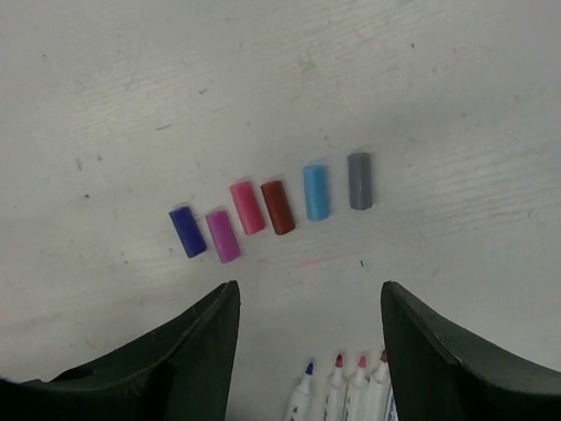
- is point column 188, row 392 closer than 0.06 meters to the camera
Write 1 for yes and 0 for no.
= 0
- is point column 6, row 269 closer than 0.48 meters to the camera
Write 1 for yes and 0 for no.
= 1
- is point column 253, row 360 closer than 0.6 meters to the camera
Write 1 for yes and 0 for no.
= 1
